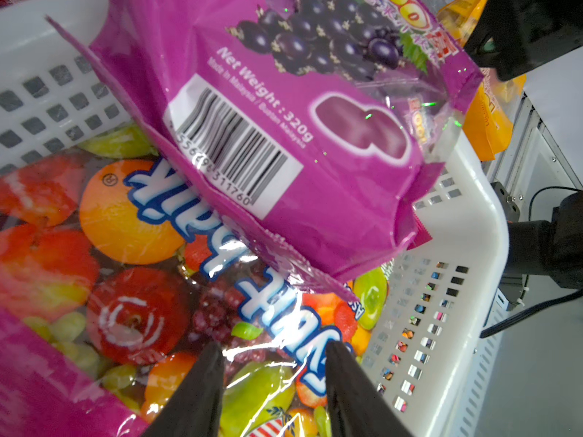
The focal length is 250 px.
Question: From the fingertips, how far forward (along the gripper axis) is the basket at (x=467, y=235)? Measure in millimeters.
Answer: 109 millimeters

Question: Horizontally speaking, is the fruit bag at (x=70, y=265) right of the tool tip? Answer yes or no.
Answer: no

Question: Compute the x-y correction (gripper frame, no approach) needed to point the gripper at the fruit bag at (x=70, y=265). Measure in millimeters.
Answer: 83 millimeters left and 25 millimeters up

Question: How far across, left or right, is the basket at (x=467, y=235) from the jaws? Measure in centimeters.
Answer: 15.9 centimeters right

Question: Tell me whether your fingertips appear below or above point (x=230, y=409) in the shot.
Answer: above

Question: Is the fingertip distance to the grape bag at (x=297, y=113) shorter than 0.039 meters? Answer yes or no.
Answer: no

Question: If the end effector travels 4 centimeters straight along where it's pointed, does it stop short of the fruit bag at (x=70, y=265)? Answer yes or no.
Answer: no

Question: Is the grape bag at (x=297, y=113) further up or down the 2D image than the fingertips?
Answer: up

